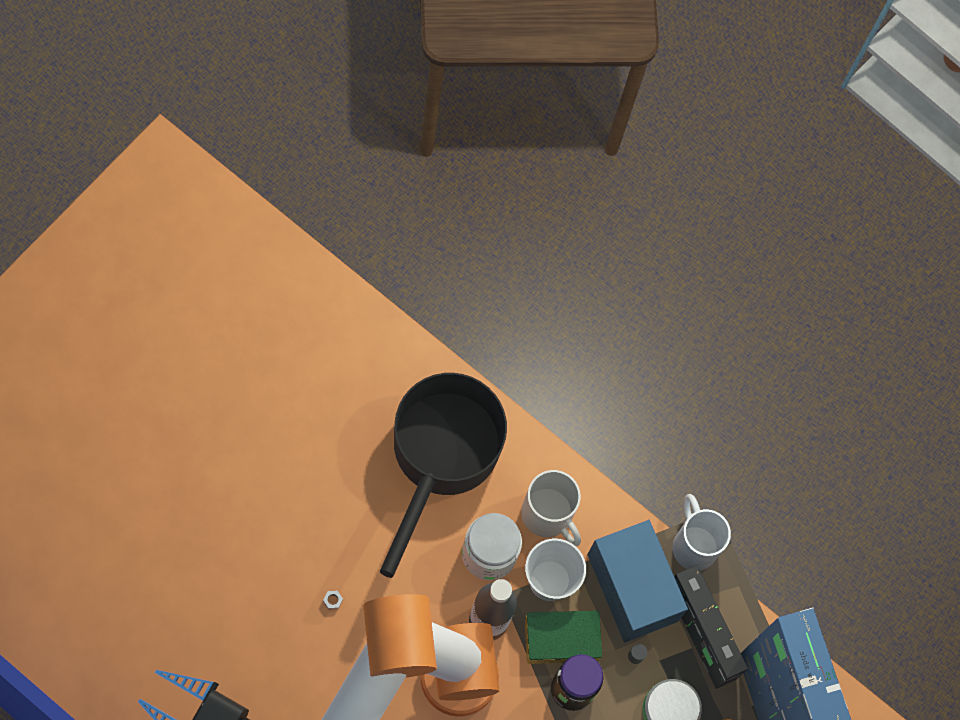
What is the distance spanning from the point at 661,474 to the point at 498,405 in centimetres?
103.1

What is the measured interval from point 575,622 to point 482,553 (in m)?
0.180

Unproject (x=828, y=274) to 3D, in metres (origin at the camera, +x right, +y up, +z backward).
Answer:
(0.706, 0.173, -4.435)

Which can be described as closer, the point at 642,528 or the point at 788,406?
the point at 642,528

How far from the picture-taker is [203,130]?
14.531 feet

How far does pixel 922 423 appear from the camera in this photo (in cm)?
435.2

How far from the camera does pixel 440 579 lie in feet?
10.868

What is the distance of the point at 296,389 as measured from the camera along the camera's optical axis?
338.7cm

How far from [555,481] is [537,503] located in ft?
0.190

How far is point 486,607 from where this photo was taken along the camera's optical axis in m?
3.136

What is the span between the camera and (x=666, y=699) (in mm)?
3246

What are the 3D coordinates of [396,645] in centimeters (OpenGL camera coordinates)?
(-10.8, -37.0, -284.0)

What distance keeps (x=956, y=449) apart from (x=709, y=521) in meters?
1.189

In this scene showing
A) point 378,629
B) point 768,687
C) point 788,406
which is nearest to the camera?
point 378,629

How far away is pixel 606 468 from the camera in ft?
14.025

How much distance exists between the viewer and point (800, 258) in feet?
14.570

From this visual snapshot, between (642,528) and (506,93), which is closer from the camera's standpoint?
(642,528)
